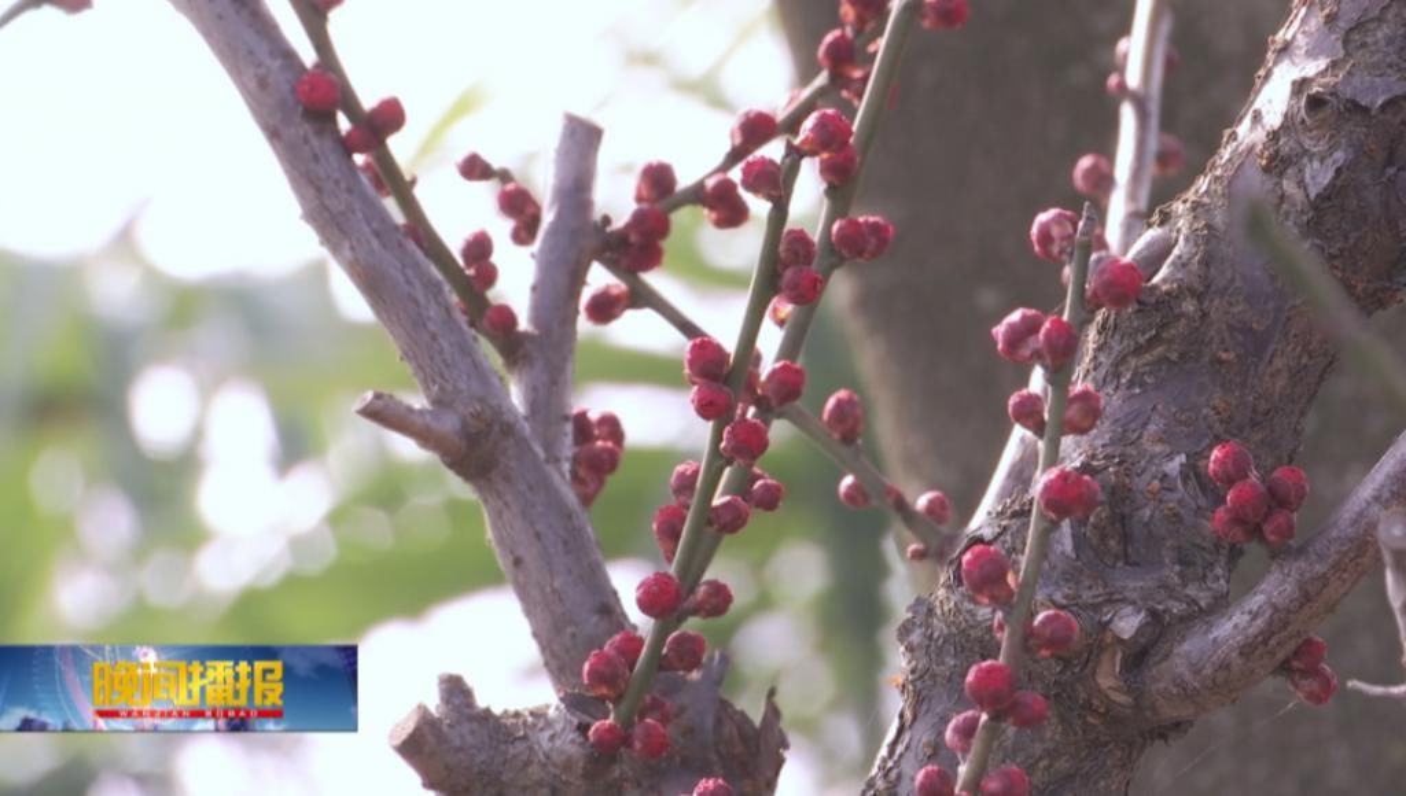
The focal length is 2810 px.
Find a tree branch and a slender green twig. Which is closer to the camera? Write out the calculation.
Tree branch: at (559, 291), depth ≈ 42.8 cm
Slender green twig: at (711, 457), depth ≈ 37.1 cm
Compare the depths: 37.1 < 42.8
Answer: slender green twig
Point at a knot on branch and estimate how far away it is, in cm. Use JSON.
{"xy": [435, 432], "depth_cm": 38.7}
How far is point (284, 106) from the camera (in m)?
0.403
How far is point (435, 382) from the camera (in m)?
0.398
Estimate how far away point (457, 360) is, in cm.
39.9
